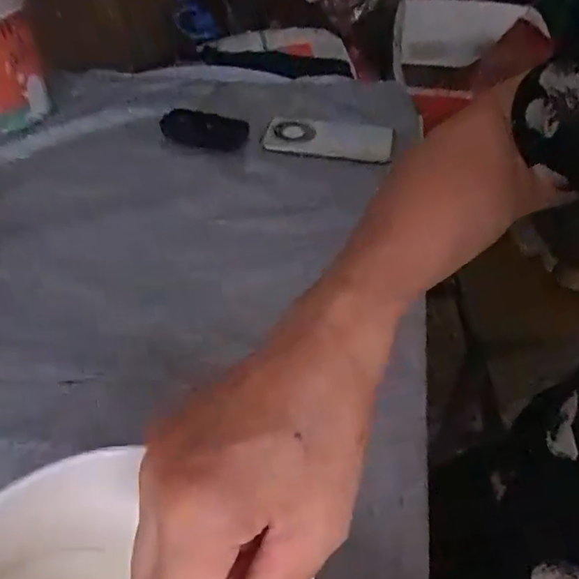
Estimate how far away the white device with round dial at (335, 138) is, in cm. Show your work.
Edge pixels: (265, 132), (392, 146)
True size ~ 16.6 cm
Size in pixels = sqrt((392 - 265)**2 + (146 - 132)**2) = 128 px
Focal length ~ 560 px
Depth = focal length * true size / size in pixels = 560 * 16.6 / 128 = 72.6 cm
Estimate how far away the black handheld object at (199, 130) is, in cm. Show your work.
Edge pixels: (159, 122), (248, 137)
True size ~ 11.3 cm
Size in pixels = sqrt((248 - 159)**2 + (137 - 122)**2) = 90 px
Depth = focal length * true size / size in pixels = 560 * 11.3 / 90 = 70.3 cm
